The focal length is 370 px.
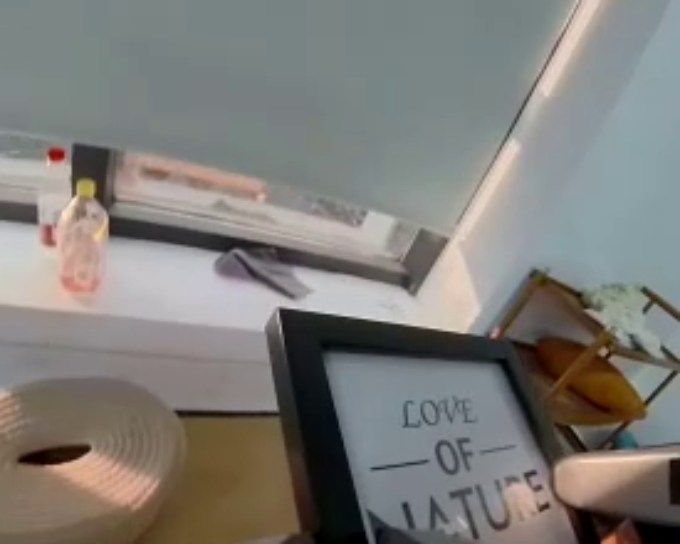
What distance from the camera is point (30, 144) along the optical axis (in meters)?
0.694

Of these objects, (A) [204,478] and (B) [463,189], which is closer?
(A) [204,478]

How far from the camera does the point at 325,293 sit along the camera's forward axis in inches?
40.96

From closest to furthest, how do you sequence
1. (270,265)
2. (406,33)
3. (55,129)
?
(55,129)
(406,33)
(270,265)

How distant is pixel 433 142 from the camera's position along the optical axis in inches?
38.23

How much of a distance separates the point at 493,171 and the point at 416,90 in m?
0.355

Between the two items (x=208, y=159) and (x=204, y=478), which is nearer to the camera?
(x=204, y=478)

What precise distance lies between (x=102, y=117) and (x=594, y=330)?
119.8 centimetres

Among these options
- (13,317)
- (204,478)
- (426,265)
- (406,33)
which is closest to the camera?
(204,478)

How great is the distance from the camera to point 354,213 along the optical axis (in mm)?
1259

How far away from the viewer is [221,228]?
39.51 inches

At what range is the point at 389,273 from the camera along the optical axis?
1247 millimetres

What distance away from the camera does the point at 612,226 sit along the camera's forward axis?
39.49 inches

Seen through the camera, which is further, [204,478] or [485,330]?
[485,330]

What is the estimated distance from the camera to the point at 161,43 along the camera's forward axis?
67.6 cm

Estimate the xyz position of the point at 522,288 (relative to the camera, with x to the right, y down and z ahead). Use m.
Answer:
(0.520, 0.033, 1.004)

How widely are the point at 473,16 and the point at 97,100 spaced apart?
844mm

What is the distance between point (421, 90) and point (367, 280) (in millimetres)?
584

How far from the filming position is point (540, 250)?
3.146 ft

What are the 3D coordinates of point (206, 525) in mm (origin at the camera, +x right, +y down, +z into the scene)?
(-153, 275, 340)

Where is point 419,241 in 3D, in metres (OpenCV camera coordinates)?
(0.269, -0.110, 1.277)

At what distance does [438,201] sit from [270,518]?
3.069 feet

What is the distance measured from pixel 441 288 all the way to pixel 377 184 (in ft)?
1.361
